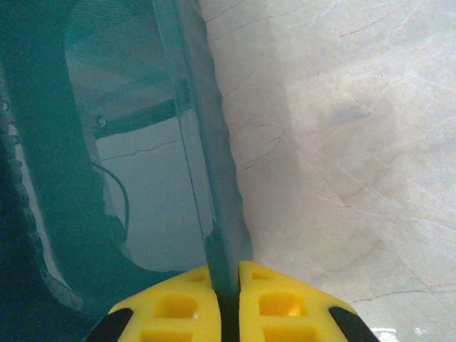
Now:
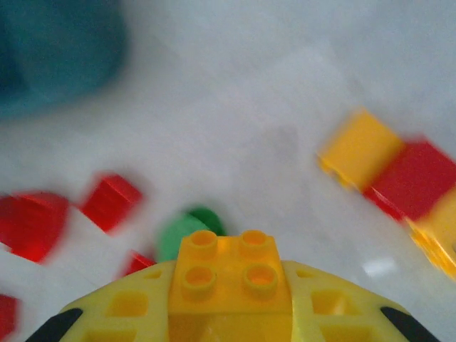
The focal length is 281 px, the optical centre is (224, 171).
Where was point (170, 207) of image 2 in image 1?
out of view
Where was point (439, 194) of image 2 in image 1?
out of view
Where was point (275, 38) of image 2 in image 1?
out of view
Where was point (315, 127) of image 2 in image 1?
out of view
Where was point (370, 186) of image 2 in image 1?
out of view
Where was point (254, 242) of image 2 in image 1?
moved
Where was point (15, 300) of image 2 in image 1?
out of view
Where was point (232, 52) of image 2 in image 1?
out of view
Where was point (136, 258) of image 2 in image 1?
out of view
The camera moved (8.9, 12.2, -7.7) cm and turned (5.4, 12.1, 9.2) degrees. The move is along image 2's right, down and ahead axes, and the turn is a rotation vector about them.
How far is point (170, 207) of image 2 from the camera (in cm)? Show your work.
Match in image 1: out of view, so can't triangulate
Depth ~ 20.9 cm
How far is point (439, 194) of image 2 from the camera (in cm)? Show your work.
Match in image 1: out of view, so can't triangulate
Depth ~ 15.0 cm
